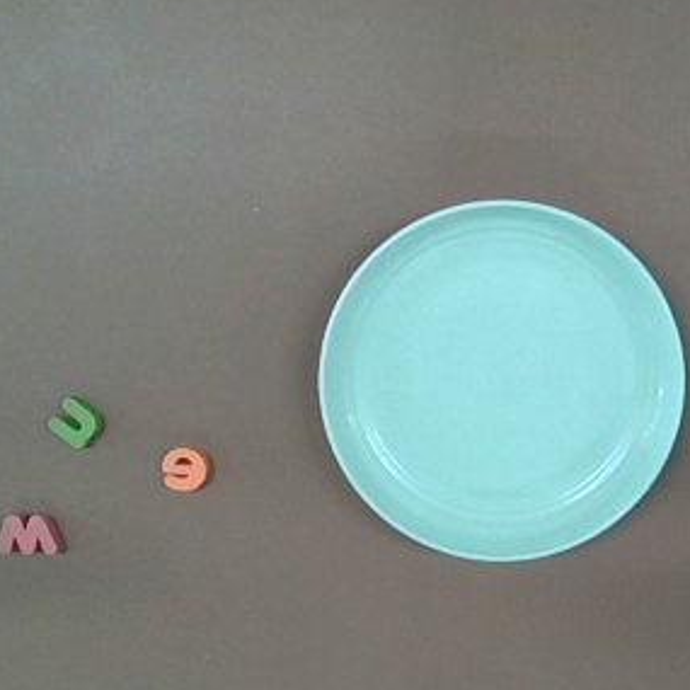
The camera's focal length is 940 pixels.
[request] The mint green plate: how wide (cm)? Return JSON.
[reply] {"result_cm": 19.8}
